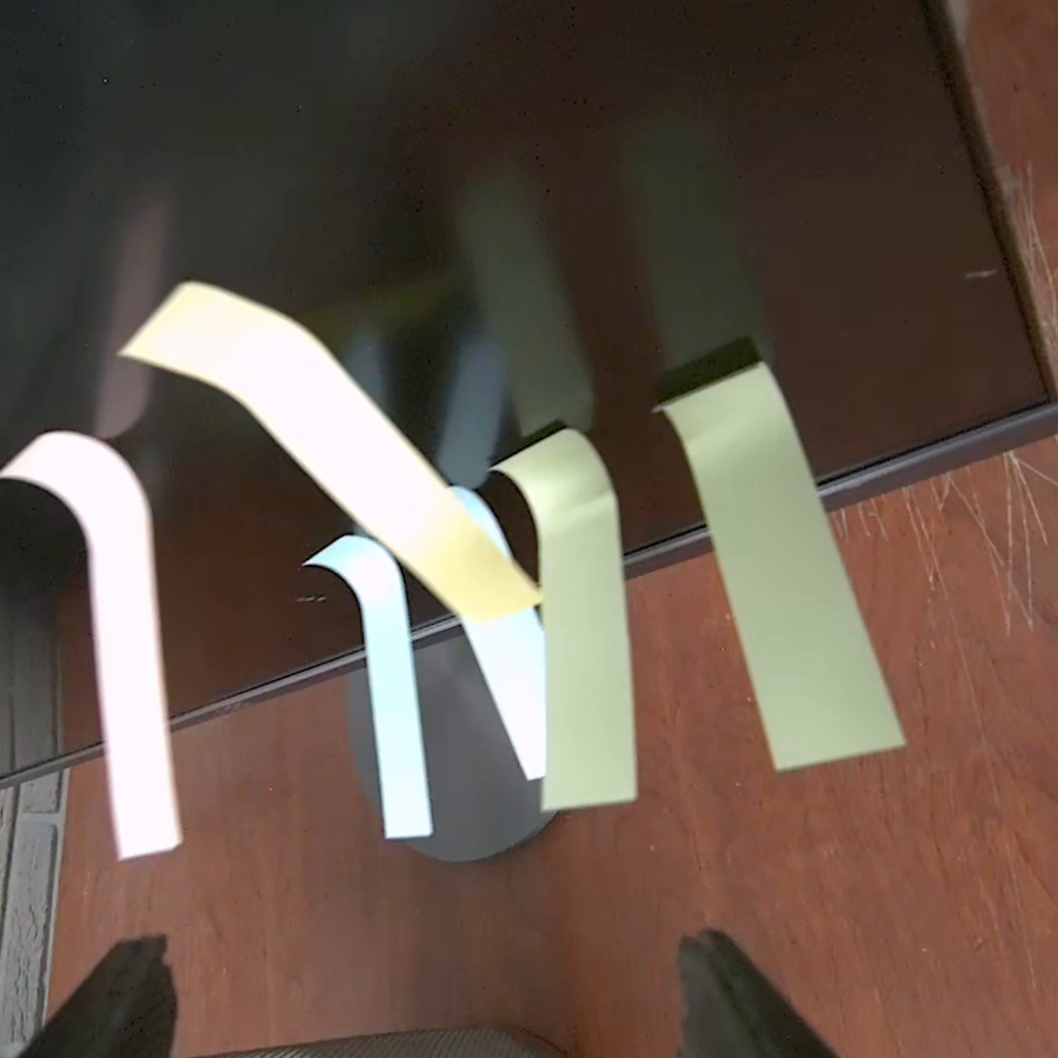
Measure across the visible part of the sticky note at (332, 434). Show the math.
Real size ≈ 8.7 cm
Endpoints: (164, 302), (537, 594)
Apparent size = √((537 − 164)² + (594 − 302)²) = 474 px
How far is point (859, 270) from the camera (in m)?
0.130
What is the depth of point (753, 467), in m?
0.145
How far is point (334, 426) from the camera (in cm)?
13.1
